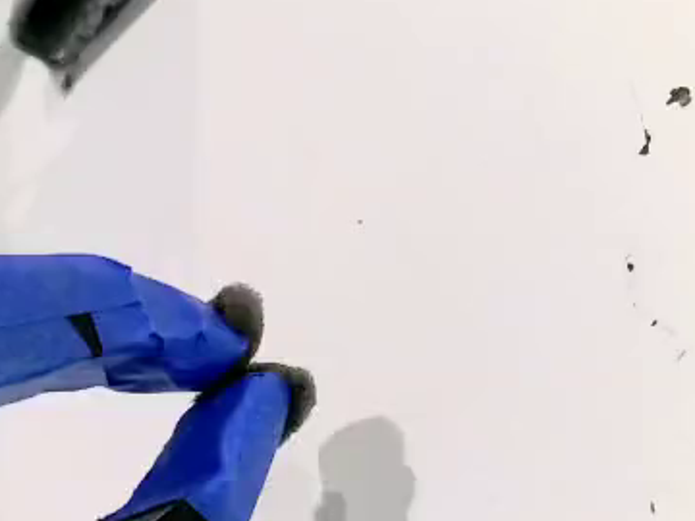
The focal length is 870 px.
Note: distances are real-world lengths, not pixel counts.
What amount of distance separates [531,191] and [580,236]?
0.015 metres

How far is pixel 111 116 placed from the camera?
0.282 m

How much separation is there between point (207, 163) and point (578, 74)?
0.351 feet

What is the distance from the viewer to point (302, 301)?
0.190 metres

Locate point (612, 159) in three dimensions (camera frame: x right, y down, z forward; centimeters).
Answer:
(4.6, -1.8, 15.3)

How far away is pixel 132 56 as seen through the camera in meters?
0.288

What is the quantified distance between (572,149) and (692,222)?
0.094ft

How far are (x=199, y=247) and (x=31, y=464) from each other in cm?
7.6

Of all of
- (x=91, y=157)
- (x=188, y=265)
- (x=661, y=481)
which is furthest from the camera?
(x=91, y=157)

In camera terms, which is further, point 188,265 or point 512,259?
point 188,265

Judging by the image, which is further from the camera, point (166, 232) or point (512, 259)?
point (166, 232)

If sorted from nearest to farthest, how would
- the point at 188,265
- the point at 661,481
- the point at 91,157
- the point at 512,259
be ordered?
1. the point at 661,481
2. the point at 512,259
3. the point at 188,265
4. the point at 91,157

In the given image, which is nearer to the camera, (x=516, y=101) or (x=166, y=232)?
(x=516, y=101)

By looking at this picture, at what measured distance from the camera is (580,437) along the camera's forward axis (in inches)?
5.42

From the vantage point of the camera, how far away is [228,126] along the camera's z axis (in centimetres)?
23.5

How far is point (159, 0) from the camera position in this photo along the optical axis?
0.290m

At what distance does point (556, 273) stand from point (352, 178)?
6.0 centimetres

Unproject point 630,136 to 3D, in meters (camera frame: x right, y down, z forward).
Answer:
(0.049, -0.022, 0.153)

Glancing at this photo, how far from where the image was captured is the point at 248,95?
0.234 metres

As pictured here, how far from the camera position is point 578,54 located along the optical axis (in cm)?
16.7

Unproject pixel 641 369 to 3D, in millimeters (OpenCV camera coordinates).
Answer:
(46, 17, 135)

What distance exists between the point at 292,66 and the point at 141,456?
104 millimetres

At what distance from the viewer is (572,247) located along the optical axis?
15.2cm
